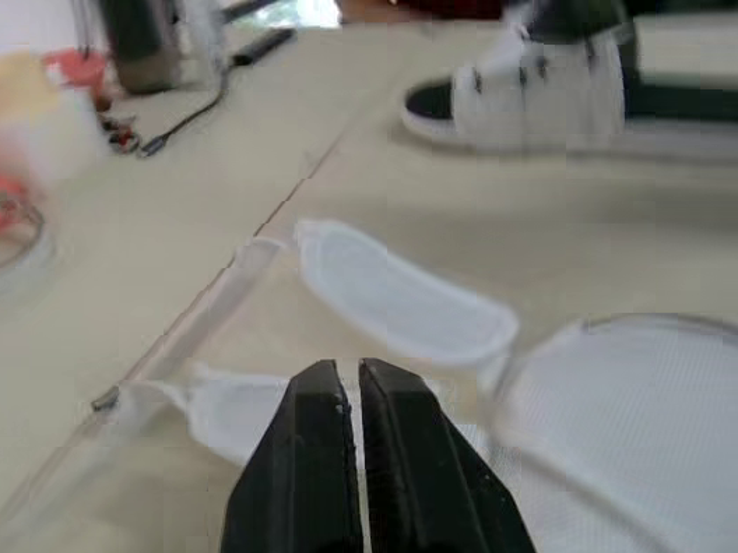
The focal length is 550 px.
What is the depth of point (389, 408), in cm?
7.5
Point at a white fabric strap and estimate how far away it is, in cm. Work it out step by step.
Pixel: (531, 97)
Opposite edges: (453, 89), (622, 89)
Apparent size = 622 - 453 = 169 px
True size: about 10.5 cm
Depth = focal length * true size / apparent size = 550 * 10.5 / 169 = 34.2 cm
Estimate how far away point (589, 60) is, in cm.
33.9
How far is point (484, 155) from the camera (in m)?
0.383
